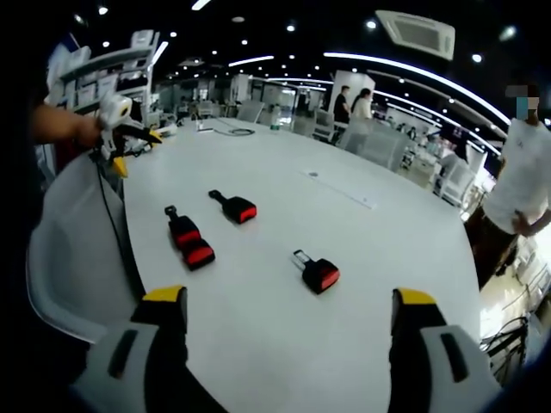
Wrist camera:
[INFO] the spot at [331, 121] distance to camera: 289 cm
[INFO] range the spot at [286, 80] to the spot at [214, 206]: 720 cm
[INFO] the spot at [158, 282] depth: 23 cm
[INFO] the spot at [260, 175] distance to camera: 59 cm
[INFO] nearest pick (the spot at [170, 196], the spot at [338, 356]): the spot at [338, 356]
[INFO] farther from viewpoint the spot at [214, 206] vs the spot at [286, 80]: the spot at [286, 80]
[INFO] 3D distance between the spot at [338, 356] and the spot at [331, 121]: 334 cm
